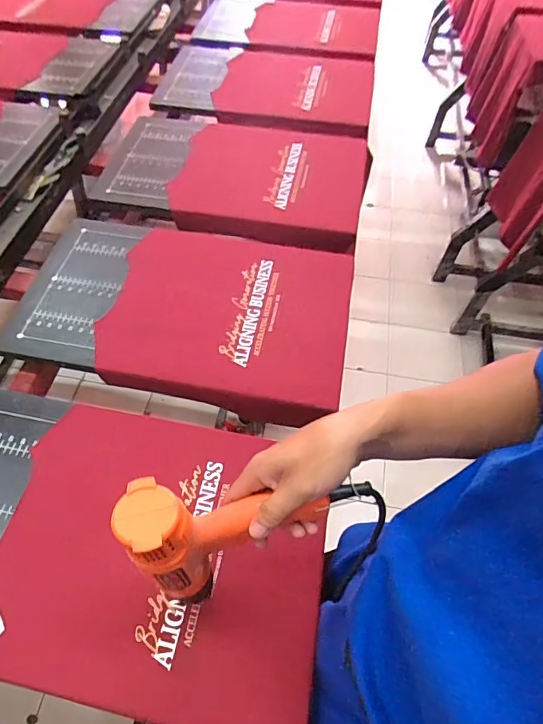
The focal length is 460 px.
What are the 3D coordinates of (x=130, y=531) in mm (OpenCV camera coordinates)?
(-117, 139, 339)

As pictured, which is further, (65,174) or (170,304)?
(65,174)

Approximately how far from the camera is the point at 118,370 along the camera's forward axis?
75.7 cm

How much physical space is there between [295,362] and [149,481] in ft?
1.58

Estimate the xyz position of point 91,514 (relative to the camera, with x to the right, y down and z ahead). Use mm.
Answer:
(-250, 210, 565)

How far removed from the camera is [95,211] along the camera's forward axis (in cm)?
108.8

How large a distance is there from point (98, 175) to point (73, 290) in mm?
479

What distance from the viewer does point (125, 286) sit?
35.54 inches

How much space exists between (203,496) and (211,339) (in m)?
0.31

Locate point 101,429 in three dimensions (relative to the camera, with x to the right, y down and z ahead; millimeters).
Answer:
(-255, 102, 637)

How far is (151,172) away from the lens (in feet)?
4.08

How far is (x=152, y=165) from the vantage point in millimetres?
1257

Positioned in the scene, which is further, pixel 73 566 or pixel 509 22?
pixel 509 22

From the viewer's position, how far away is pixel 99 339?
0.81 m

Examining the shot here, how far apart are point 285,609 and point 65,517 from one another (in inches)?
12.53

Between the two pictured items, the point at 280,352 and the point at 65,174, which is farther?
the point at 65,174

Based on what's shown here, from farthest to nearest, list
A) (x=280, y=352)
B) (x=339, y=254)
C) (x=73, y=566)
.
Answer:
(x=339, y=254)
(x=280, y=352)
(x=73, y=566)

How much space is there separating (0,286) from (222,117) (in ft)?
2.82

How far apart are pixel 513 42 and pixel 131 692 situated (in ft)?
8.90

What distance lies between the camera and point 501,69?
2.45 meters

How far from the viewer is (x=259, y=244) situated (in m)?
1.07

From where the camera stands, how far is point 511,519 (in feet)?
1.02

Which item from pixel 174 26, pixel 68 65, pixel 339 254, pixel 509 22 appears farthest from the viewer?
pixel 509 22
